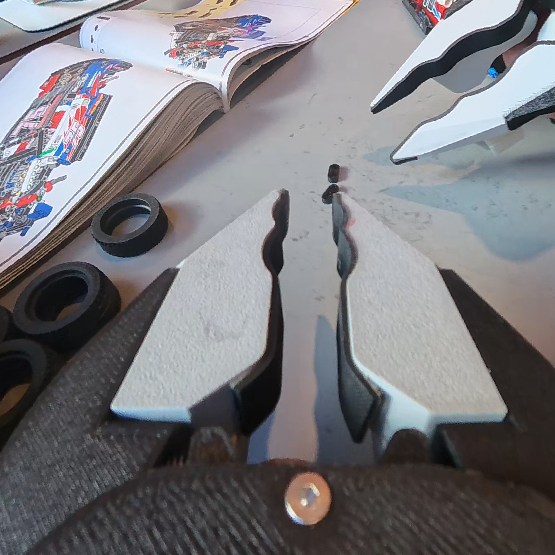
Query: In terms of distance from the camera, does the surface at (225, 392) exceed the grey table at (473, 243)?
Result: no
Query: Camera-to-surface at (8, 4) range? Answer in a sentence.
Result: The camera's distance to the surface at (8, 4) comes out to 54 cm.
Query: Quick one: depth of the surface at (356, 215)? Answer in a sentence.
Result: The surface at (356, 215) appears at a camera distance of 11 cm.
Query: Give me the depth of the surface at (533, 302). Answer in a sentence.
Result: From the lens, the surface at (533, 302) is about 18 cm away.
Query: Which one's nearer, the surface at (428, 22) or the surface at (224, 328)? Answer in a sentence.
Result: Of the surface at (428, 22) and the surface at (224, 328), the lower depth value goes to the surface at (224, 328).
